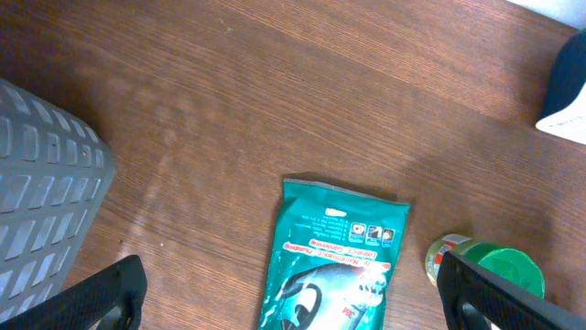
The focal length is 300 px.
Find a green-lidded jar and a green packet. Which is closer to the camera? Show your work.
Green-lidded jar: at (501, 259), depth ≈ 25.6 cm
Green packet: at (341, 225), depth ≈ 31.2 cm
Comparison: 25.6 < 31.2
Answer: green-lidded jar
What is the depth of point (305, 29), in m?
0.355
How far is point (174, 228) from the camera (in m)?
0.327
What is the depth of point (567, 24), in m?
0.372
